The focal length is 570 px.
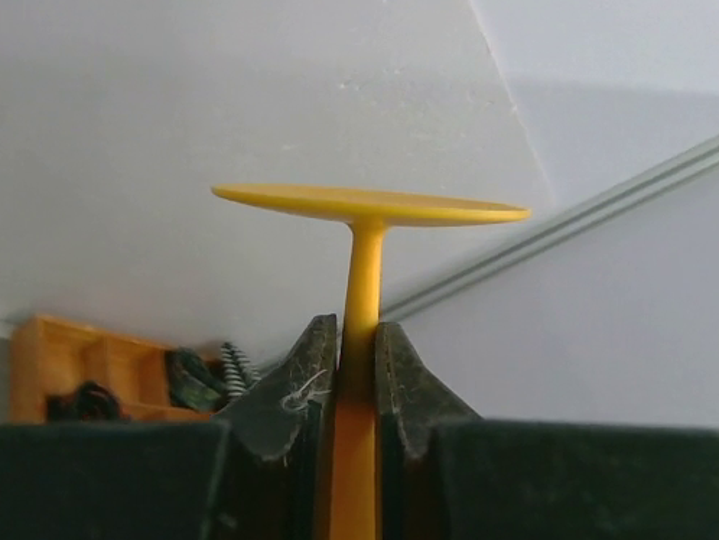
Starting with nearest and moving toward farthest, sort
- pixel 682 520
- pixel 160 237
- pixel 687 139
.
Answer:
pixel 682 520 → pixel 160 237 → pixel 687 139

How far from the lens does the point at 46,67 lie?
0.384 meters

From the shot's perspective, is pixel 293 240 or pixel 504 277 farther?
pixel 504 277

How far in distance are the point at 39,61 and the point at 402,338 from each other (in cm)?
37.3

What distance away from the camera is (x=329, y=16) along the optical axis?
418 mm

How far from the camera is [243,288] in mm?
728

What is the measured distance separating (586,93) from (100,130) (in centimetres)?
46.8

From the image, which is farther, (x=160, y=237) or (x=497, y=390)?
(x=497, y=390)

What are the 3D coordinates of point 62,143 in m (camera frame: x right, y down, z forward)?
(-0.235, -0.100, 0.444)

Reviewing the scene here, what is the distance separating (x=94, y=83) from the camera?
0.406m

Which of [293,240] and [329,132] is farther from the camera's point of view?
[293,240]

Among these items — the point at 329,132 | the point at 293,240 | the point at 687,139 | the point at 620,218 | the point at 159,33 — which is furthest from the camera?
the point at 620,218

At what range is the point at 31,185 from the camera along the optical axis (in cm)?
47.1

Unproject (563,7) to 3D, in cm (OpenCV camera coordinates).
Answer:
(17.4, -22.3, 47.5)

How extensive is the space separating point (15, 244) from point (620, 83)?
0.623 metres

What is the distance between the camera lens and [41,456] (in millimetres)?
33

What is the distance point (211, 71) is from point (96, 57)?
81 millimetres

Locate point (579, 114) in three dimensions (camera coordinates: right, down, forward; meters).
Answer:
(0.240, -0.169, 0.611)

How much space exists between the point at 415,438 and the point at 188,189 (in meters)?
0.502

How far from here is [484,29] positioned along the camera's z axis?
1.540ft

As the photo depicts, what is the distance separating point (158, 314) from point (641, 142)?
647 millimetres

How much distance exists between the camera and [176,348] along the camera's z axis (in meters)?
0.756

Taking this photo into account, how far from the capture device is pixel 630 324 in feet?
2.468
